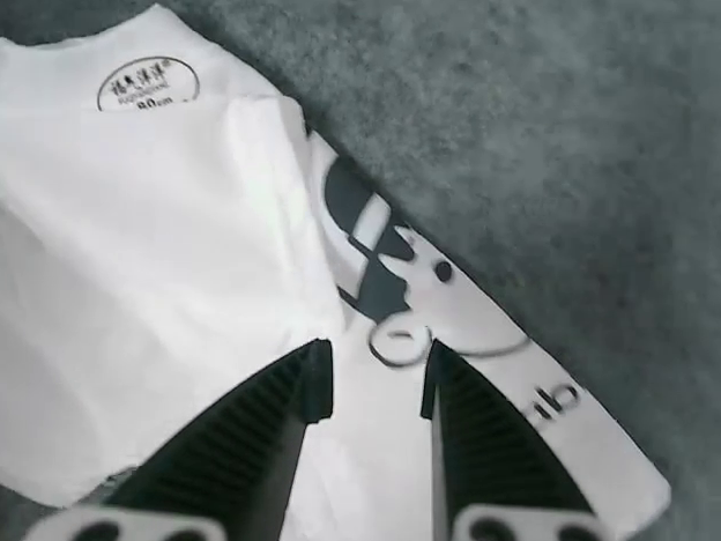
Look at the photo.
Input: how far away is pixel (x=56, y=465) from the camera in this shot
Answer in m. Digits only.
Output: 0.227
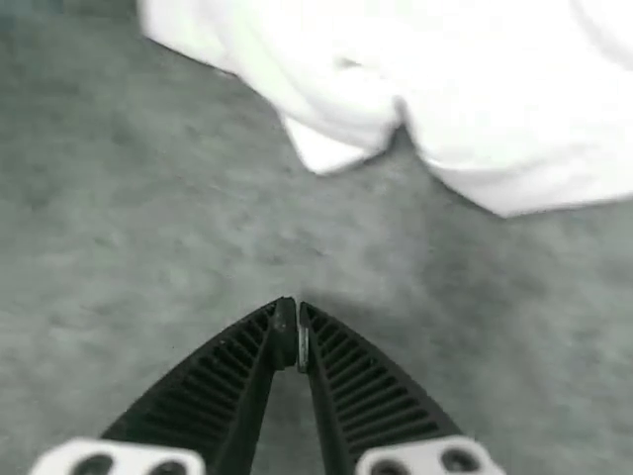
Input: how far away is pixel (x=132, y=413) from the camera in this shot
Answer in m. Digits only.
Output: 0.083
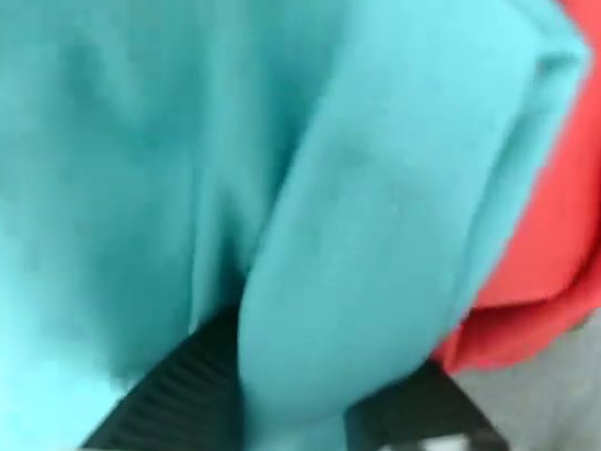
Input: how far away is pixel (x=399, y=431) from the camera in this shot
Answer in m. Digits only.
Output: 0.085
